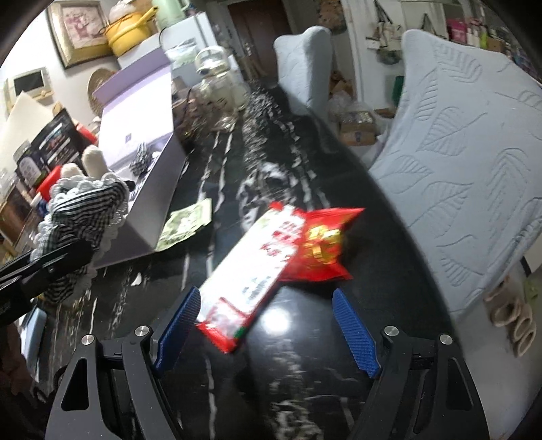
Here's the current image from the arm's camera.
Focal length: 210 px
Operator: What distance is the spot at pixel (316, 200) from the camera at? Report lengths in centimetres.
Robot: The depth is 20.9 centimetres.
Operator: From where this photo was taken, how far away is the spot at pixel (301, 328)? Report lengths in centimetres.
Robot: I'd estimate 13.4 centimetres.
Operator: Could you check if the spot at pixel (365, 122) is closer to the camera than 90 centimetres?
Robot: No.
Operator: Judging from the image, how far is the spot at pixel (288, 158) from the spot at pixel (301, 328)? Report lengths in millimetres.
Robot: About 216 millimetres apart.
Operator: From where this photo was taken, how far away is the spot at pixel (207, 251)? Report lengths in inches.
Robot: Roughly 7.9 inches from the viewpoint.
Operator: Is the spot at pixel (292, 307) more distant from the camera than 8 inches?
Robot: No.
